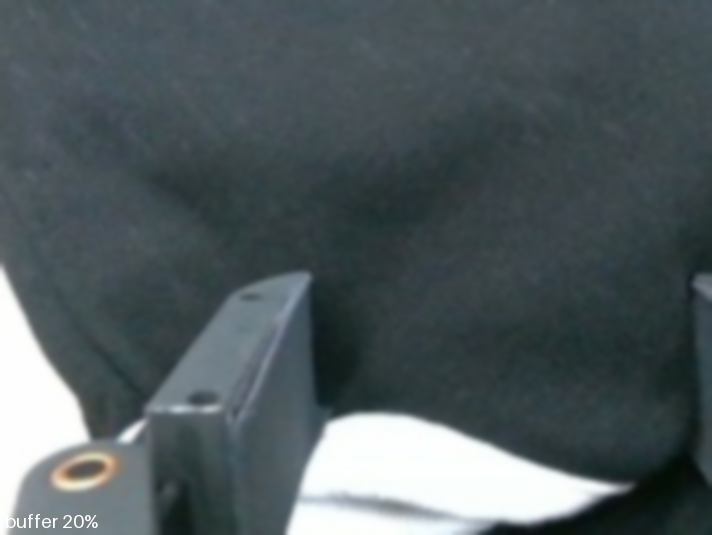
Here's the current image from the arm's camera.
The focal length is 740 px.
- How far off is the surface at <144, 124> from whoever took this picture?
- 136 mm
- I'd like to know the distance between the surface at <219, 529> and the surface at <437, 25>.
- 107 mm
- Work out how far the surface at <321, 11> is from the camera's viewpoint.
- 151 mm
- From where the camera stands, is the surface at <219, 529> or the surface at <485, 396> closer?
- the surface at <219, 529>
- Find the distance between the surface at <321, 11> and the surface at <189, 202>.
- 51 mm
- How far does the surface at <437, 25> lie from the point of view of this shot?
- 146 mm
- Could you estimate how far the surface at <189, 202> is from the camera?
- 129 mm
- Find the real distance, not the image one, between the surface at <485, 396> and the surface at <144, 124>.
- 77 mm
